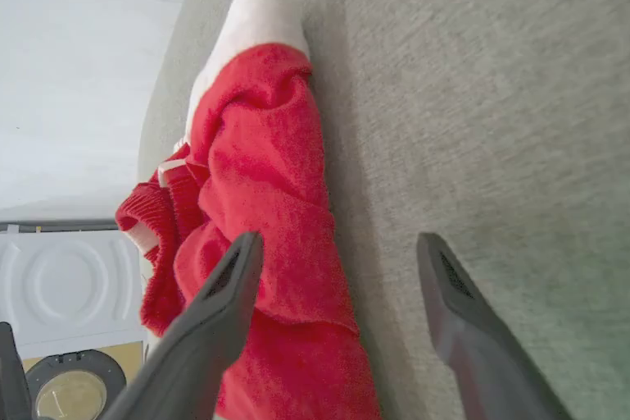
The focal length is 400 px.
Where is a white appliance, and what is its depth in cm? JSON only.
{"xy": [37, 293], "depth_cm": 141.9}
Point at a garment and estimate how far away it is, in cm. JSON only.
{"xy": [262, 184], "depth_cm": 13.6}
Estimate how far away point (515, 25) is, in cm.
9.0
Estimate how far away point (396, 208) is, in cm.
12.4
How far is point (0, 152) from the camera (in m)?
0.961
